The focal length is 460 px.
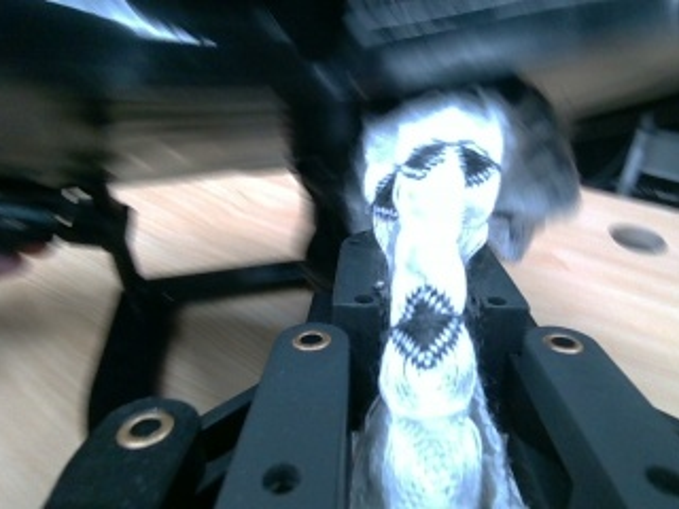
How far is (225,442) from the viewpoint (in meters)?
0.069

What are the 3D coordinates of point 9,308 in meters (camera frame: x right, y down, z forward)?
(-0.255, 0.042, 0.373)

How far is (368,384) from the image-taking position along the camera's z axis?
8.0 centimetres

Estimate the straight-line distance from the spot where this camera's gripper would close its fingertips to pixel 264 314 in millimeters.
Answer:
253

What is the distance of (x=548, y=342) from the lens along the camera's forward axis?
0.072 meters

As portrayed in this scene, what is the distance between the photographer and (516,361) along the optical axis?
0.074 m

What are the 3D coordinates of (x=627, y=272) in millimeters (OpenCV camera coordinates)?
(247, 16, 377)

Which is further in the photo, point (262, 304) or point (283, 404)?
point (262, 304)

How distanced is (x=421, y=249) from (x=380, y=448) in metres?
0.032

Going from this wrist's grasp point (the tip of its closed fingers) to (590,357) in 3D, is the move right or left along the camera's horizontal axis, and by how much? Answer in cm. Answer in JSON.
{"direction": "right", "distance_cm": 2.1}

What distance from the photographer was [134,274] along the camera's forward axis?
13.55 inches

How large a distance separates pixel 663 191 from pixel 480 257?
1.765 m

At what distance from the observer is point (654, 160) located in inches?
56.30

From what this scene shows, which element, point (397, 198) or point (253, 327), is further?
point (253, 327)

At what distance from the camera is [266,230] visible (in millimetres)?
455

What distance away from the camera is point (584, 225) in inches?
17.50

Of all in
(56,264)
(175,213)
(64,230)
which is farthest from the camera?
(175,213)

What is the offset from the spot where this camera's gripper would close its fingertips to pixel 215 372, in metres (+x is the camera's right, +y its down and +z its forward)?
(-0.097, 0.068, 0.194)

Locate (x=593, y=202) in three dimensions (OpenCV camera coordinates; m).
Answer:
(0.279, -0.057, 0.487)

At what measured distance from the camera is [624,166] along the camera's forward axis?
1.459 metres

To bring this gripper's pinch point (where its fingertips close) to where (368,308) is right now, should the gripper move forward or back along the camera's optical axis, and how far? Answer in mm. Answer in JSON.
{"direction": "back", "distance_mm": 33}

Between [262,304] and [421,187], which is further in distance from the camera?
[262,304]

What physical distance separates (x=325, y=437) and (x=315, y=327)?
2.5 cm

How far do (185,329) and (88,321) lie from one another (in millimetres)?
78

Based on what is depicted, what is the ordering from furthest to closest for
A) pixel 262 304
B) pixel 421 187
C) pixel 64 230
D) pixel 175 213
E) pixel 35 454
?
1. pixel 175 213
2. pixel 262 304
3. pixel 64 230
4. pixel 35 454
5. pixel 421 187

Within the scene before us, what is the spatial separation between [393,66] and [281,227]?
0.382 metres

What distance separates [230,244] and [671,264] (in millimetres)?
399
